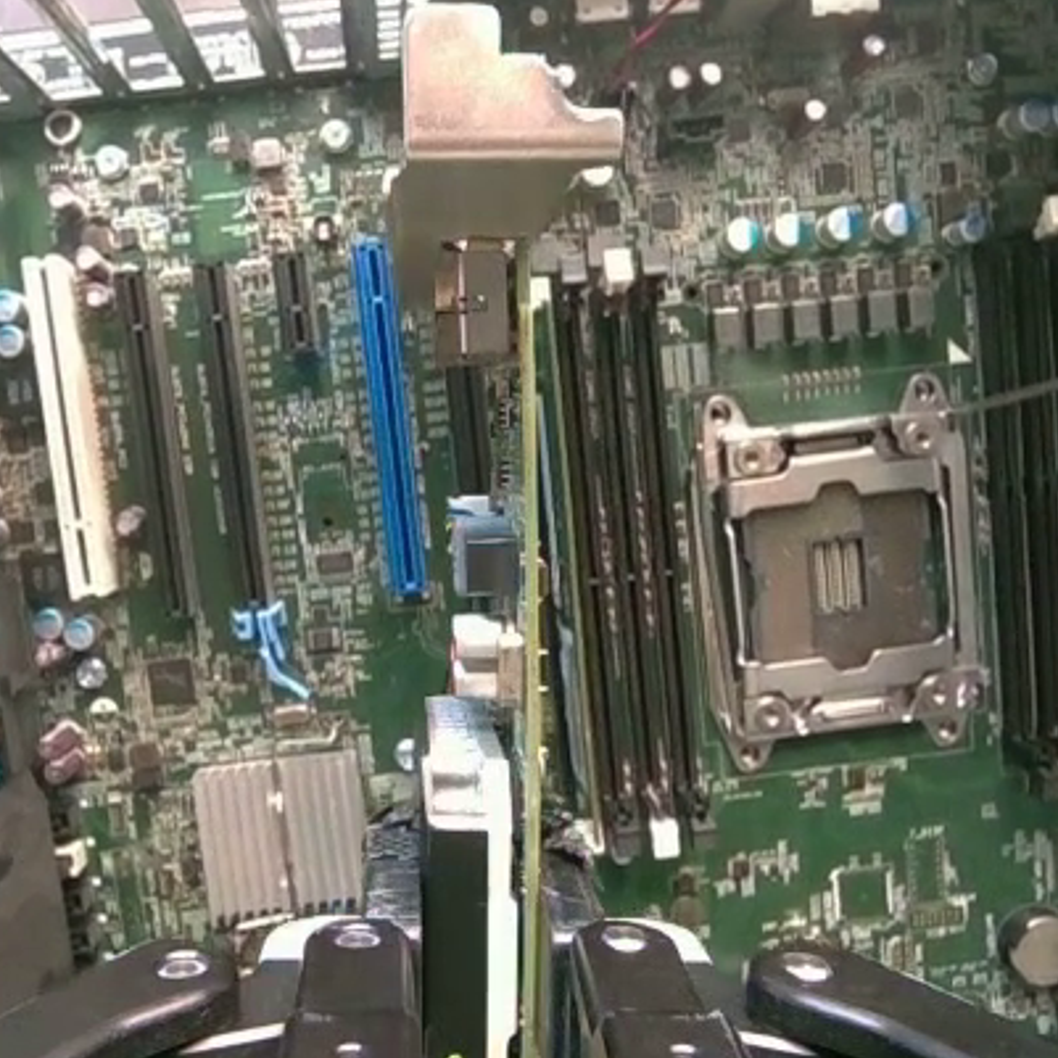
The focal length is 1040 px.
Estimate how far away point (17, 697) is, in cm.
26.5
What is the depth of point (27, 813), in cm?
24.8
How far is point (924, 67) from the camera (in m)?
0.27
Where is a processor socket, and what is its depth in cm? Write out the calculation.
Position in the image: (837, 605)
Endpoints: (823, 422), (854, 729)
Span in the image = sqrt((854 - 823)^2 + (729 - 422)^2) = 309 px
True span: about 8.4 cm
Distance from the camera = focal length * true span / span in the image = 1040 * 8.4 / 309 = 28.3 cm
